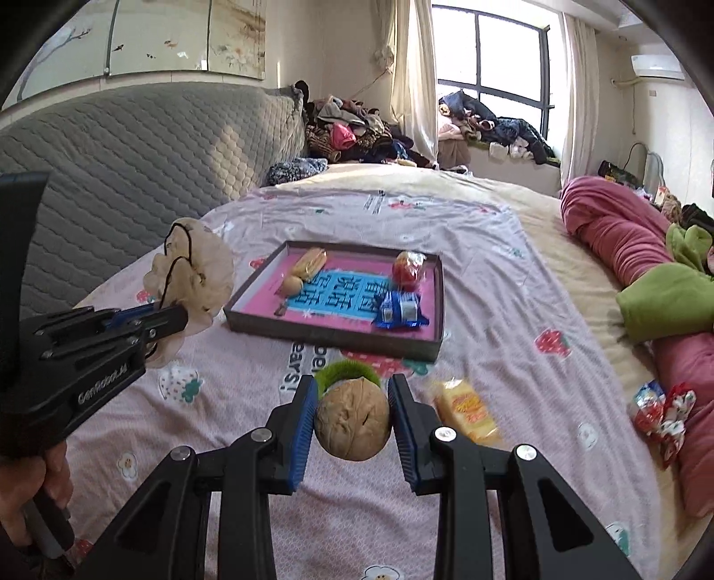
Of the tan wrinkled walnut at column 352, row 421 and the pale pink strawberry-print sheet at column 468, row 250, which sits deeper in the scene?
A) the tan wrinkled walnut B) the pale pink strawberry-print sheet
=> B)
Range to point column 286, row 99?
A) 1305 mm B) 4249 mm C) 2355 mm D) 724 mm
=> A)
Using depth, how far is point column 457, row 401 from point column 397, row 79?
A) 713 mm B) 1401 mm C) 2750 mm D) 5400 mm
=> C)
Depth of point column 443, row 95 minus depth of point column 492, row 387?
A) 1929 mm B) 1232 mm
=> A)
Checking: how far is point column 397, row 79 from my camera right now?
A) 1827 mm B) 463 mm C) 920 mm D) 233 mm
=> A)
